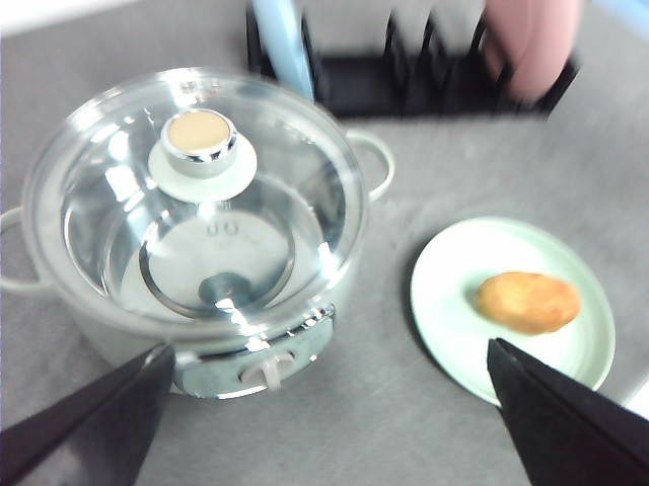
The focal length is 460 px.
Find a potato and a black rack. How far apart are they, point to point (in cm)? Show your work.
Potato: at (530, 303), depth ≈ 42.8 cm
Black rack: at (392, 83), depth ≈ 63.7 cm
Offset in the image plane ≈ 29.5 cm
Depth offset = 63.7 − 42.8 = 20.9 cm
Straight-line distance = √(offset in the image plane² + depth offset²) = √(29.5² + 20.9²) = 36.2 cm
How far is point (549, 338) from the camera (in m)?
0.463
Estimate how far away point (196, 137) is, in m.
0.294
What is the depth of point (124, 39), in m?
0.629
